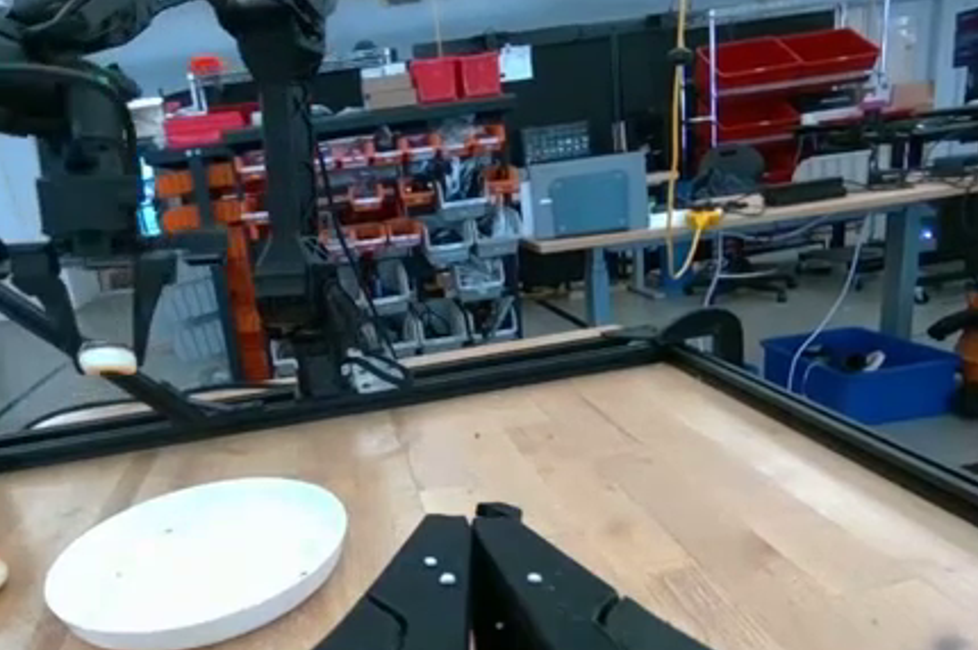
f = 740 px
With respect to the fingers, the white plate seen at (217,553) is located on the left.
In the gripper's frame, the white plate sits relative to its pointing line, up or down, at 21.2cm down.
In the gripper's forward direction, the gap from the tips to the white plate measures 33.2cm.
